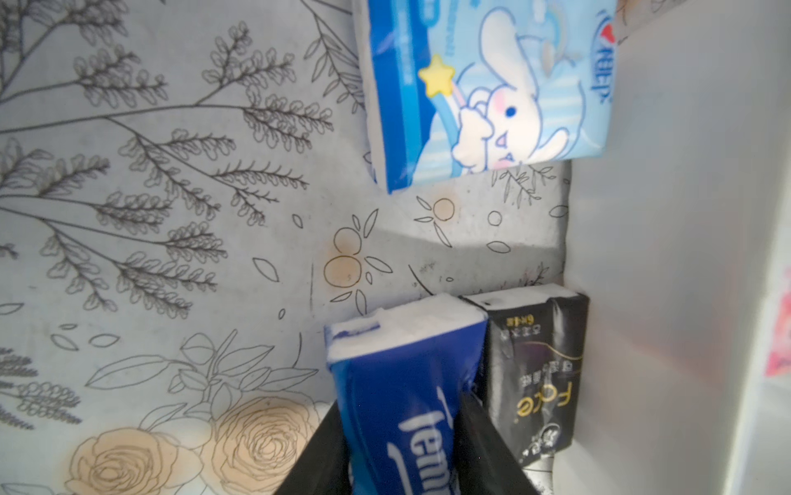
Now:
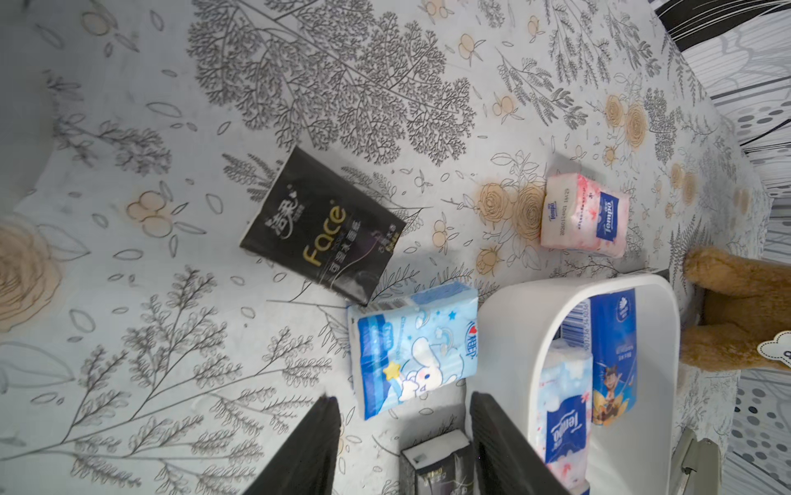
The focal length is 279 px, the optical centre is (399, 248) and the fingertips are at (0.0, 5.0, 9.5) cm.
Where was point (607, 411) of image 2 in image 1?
out of view
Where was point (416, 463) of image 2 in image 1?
[487, 305]
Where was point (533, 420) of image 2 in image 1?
out of view
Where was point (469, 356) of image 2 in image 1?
[597, 94]
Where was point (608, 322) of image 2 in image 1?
out of view
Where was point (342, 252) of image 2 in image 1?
out of view
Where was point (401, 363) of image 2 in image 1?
[457, 67]
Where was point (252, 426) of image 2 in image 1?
[200, 200]
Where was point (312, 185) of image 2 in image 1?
out of view
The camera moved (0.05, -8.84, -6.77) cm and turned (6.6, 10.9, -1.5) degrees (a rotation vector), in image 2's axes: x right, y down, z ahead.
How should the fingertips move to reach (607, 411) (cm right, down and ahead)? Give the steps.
In image 1: out of view, so can't triangulate
Depth by eye ≈ 16.5 cm
Right of the camera ≈ 12.3 cm
Down from the camera ≈ 9.0 cm
From the fingertips = (right, down, depth) − fingertips = (12.3, 9.0, 16.5) − (0.0, 5.0, 9.5) = (12.3, 4.0, 7.0) cm
If I closed now, would that point be between the fingertips? no
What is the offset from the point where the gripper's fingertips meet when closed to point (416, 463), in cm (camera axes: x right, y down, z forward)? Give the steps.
In image 1: (487, 305)
Lens distortion: small, but non-square pixels can throw off triangulation
Depth by eye ≈ 16.5 cm
Right of the camera ≈ 1.0 cm
Down from the camera ≈ 11.9 cm
From the fingertips = (right, down, depth) − fingertips = (1.0, 11.9, 16.5) − (0.0, 5.0, 9.5) = (1.0, 6.9, 7.0) cm
If I closed now, would that point be between the fingertips? no
